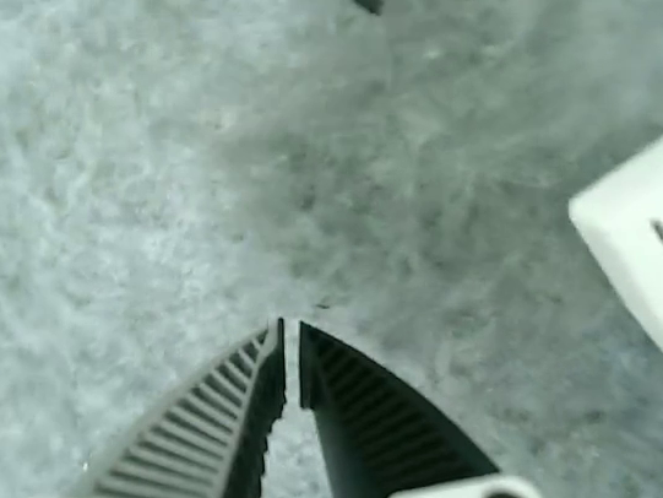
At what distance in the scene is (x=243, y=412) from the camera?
0.303 ft

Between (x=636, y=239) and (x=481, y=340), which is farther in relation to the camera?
(x=481, y=340)

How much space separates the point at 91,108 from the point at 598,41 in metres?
0.123

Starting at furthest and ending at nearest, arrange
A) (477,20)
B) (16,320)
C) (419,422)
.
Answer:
(16,320), (477,20), (419,422)

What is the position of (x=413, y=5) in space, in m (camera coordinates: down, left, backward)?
(-0.056, -0.019, -0.129)

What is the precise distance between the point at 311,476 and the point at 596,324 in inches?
3.30

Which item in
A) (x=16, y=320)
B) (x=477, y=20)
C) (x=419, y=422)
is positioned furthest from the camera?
(x=16, y=320)

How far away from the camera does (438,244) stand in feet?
0.449

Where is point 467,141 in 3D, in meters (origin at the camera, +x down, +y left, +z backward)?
(-0.026, -0.033, -0.132)

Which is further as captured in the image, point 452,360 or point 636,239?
point 452,360

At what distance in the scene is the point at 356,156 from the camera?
136mm

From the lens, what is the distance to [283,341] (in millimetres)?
116

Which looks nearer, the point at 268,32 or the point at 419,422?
the point at 419,422

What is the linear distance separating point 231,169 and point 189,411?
6.7 cm

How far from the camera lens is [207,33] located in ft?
0.445

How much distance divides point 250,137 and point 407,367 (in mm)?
71

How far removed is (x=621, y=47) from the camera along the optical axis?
0.125 meters

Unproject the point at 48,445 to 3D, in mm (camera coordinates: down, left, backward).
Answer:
(56, 80, -159)

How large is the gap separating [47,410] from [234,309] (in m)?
0.063

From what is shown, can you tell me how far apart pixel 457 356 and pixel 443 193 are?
0.042 m

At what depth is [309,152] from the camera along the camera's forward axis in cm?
13.7

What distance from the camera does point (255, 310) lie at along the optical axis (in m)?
0.145

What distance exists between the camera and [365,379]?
100 millimetres
